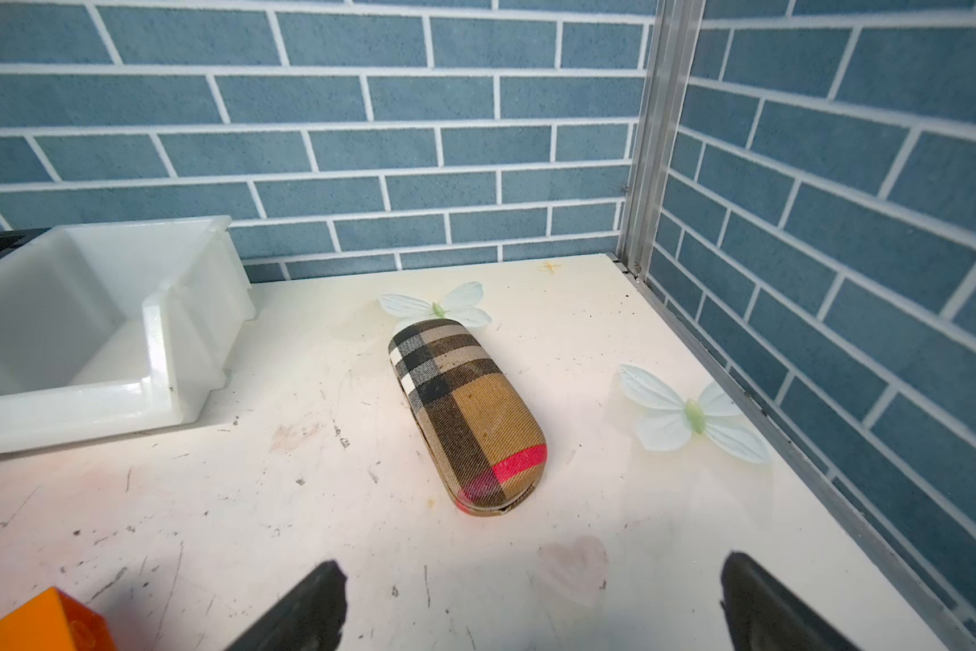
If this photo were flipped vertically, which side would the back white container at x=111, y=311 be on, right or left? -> left
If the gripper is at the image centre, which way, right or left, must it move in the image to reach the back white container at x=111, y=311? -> left
